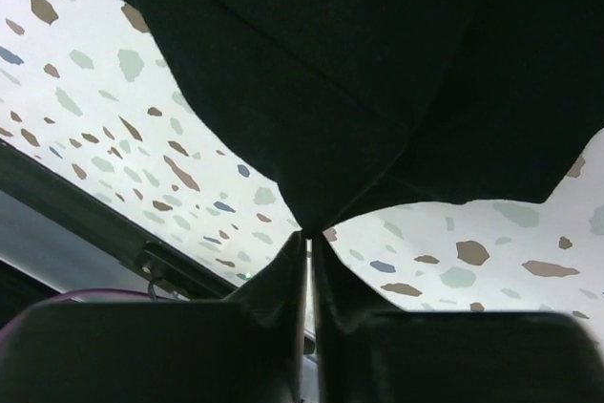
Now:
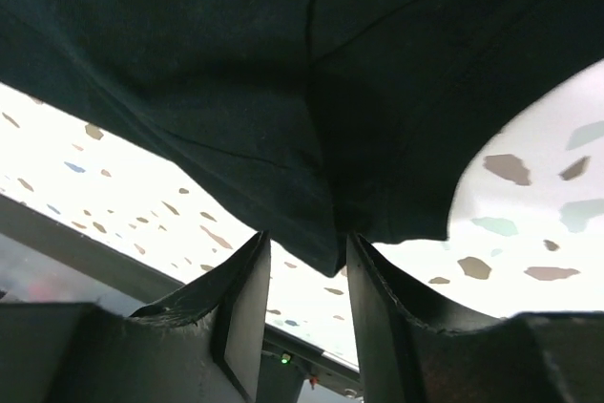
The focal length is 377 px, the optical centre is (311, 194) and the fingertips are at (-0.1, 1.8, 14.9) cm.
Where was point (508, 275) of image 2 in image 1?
[503, 265]
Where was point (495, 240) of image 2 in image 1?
[509, 228]
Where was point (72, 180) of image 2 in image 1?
[3, 71]
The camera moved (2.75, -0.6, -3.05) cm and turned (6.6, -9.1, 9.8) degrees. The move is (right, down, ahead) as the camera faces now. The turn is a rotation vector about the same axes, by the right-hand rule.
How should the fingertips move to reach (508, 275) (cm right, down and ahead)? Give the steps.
Match in image 1: (503, 265)
Lens distortion: small
Without the rotation = (503, 265) rotated by (-6.6, 9.1, -9.8) degrees = (607, 277)
Disparity in x = 607 − 508 = 99 px
Pixels from centre = 607 − 311 = 296 px
Depth = (focal length × move right − pixels from centre × move ahead) ÷ disparity = (377 × 2.75 − 296 × (-3.05)) ÷ 99 = (1036.75 − (-902.8)) ÷ 99 = 1939.55 ÷ 99 = 19.6 cm
Right of the camera ≈ 10.4 cm
Down from the camera ≈ 4.3 cm
Offset = (right, down, depth) − fingertips = (10.4, 4.3, 19.6) − (-0.1, 1.8, 14.9) = (10.5, 2.5, 4.7) cm
Would closing now pinch that exact spot? no
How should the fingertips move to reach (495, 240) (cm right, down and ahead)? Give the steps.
Match in image 1: (509, 228)
Lens distortion: small
Without the rotation = (509, 228) rotated by (-6.6, 9.1, -9.8) degrees = (604, 234)
Disparity in x = 604 − 495 = 109 px
Pixels from centre = 604 − 311 = 293 px
Depth = (focal length × move right − pixels from centre × move ahead) ÷ disparity = (377 × 2.75 − 293 × (-3.05)) ÷ 109 = (1036.75 − (-893.65)) ÷ 109 = 1930.4 ÷ 109 = 17.7 cm
Right of the camera ≈ 8.8 cm
Down from the camera ≈ 2.2 cm
Offset = (right, down, depth) − fingertips = (8.8, 2.2, 17.7) − (-0.1, 1.8, 14.9) = (8.9, 0.4, 2.8) cm
Would closing now pinch that exact spot? no
